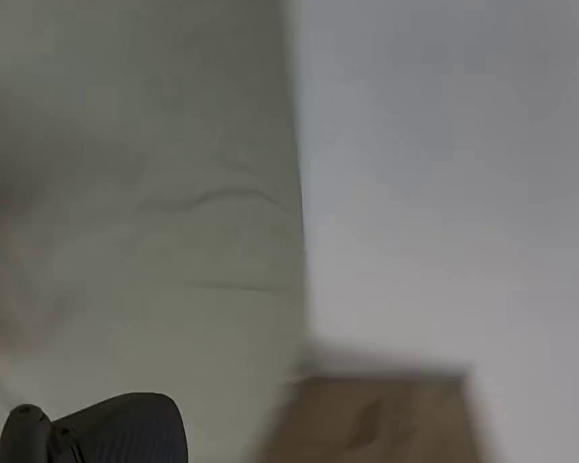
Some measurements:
Of pixel x=346, y=432 and pixel x=264, y=401, the shallower in depth is pixel x=346, y=432.
Going straight from pixel x=473, y=298 to pixel x=264, y=401 covers 67.8 cm.
The scene depth at pixel x=305, y=71 is 114.5 cm.
Along the camera's viewing axis, pixel x=473, y=298 is 104.2 cm out.
